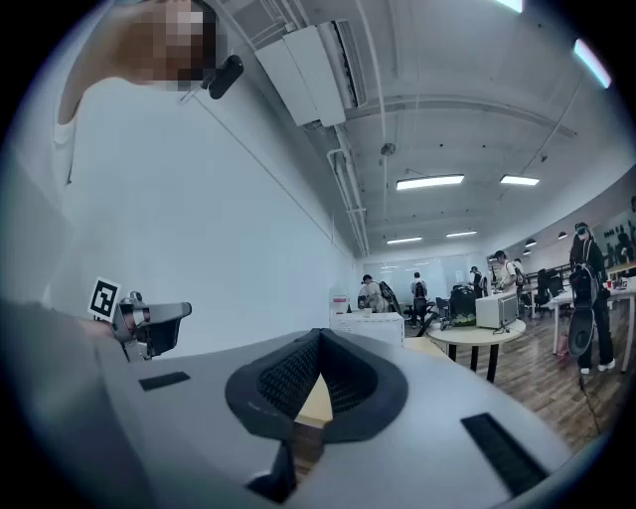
Estimate depth: the point at (400, 282).
(A) 335cm
(B) 823cm
(C) 525cm
(D) 1289cm
C
From the camera's point of view, which is nearer: the point at (324, 287) or the point at (394, 168)?
(A) the point at (394, 168)
(B) the point at (324, 287)
B
Who is nearer to the camera, the point at (217, 219) or the point at (402, 196)?
(A) the point at (402, 196)
(B) the point at (217, 219)
B
How far off is the point at (438, 194) from whoever took this picture?
(A) 361cm
(B) 179cm
A
